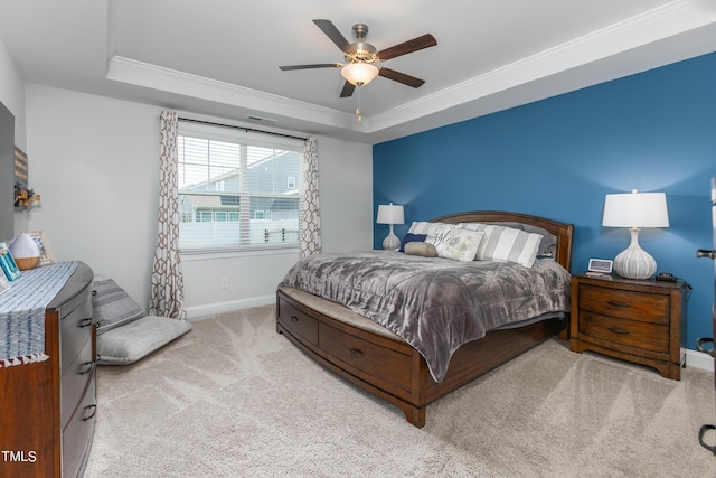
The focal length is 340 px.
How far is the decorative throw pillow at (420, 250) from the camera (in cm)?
330.9
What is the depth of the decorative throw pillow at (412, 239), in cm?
383.2
